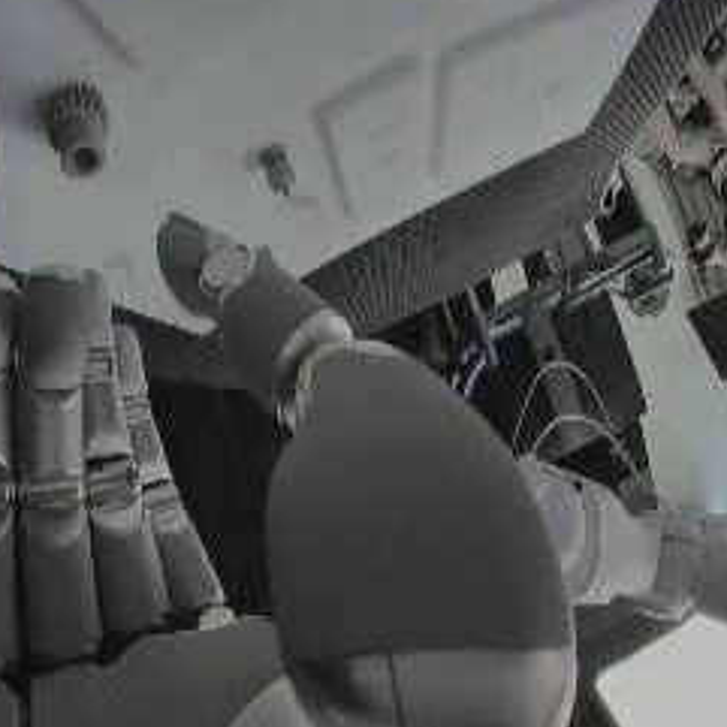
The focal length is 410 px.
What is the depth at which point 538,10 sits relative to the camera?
6.75 inches

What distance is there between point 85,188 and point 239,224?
3.97 inches

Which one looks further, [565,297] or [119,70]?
[565,297]

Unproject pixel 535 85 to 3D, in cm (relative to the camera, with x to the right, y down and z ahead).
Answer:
(11.5, -13.5, 23.3)

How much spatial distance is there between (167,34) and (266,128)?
73mm

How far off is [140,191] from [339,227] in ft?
0.53

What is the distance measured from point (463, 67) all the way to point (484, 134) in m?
0.08

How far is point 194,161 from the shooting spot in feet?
0.55

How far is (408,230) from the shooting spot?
37.8cm

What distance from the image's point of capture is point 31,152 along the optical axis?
4.24 inches

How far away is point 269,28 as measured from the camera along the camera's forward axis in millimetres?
122

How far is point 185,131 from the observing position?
14.7cm

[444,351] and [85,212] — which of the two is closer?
[85,212]

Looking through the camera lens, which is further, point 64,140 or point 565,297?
point 565,297

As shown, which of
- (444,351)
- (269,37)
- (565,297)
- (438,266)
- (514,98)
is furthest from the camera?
(444,351)

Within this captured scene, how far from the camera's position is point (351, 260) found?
386 millimetres

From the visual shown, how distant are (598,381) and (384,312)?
0.89m

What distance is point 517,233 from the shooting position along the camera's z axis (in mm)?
560

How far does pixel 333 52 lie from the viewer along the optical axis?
0.15m

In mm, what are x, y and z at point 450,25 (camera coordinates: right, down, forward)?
(45, -117, 161)

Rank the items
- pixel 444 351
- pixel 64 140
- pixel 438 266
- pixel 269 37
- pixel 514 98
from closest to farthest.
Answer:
pixel 64 140
pixel 269 37
pixel 514 98
pixel 438 266
pixel 444 351

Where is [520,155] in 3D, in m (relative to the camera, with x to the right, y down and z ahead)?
(0.135, -0.134, 0.321)

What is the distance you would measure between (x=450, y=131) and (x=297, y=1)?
14.8 centimetres
